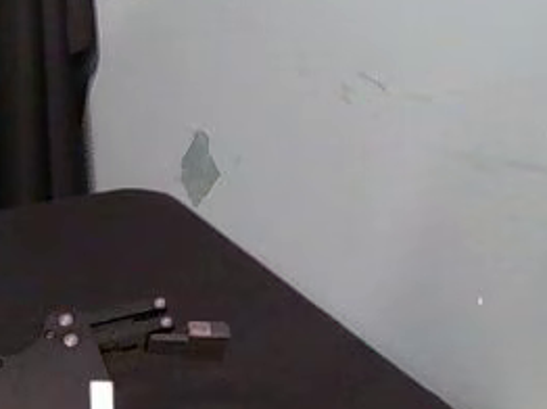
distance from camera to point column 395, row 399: 0.532 metres
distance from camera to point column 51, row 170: 0.949 metres
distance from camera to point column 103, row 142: 0.940 metres
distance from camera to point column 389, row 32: 0.534 metres
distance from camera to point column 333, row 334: 0.598 metres
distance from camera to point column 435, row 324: 0.545 metres
